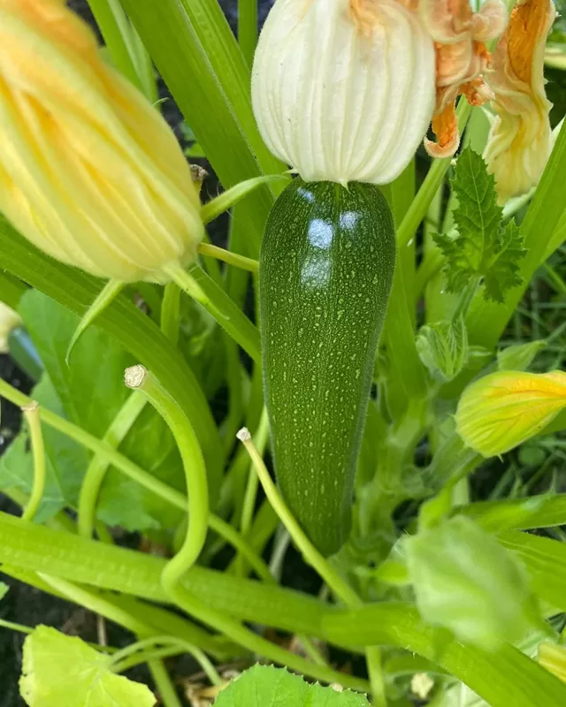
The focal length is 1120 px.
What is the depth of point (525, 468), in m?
0.688
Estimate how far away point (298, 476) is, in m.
0.522
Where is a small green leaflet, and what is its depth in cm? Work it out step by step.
Position in the image: (479, 233)
Edges: (467, 148), (490, 299)
Span in the image = sqrt((490 - 467)^2 + (299 - 148)^2) = 153 px
Actual span: about 6.3 cm
Depth = focal length * actual span / span in the image = 1120 * 6.3 / 153 = 46.1 cm
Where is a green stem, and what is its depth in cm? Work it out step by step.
Position in the image: (315, 558)
Edges: (240, 430), (384, 703)
Span in the image = sqrt((384 - 240)^2 + (703 - 430)^2) = 309 px
Actual span: about 14.2 cm
Depth = focal length * actual span / span in the image = 1120 * 14.2 / 309 = 51.5 cm
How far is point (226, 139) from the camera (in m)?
0.441
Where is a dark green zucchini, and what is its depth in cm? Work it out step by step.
Position in the image: (323, 340)
Edges: (315, 544), (331, 184)
Span in the image = sqrt((331 - 315)^2 + (544 - 184)^2) = 360 px
Actual span: about 14.5 cm
Depth = focal length * actual span / span in the image = 1120 * 14.5 / 360 = 45.1 cm
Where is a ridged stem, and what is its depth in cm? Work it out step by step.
Position in the image: (191, 474)
Edges: (141, 366), (173, 597)
Span in the image = sqrt((173 - 141)^2 + (597 - 366)^2) = 233 px
Actual span: about 9.3 cm
Depth = focal length * actual span / span in the image = 1120 * 9.3 / 233 = 44.7 cm
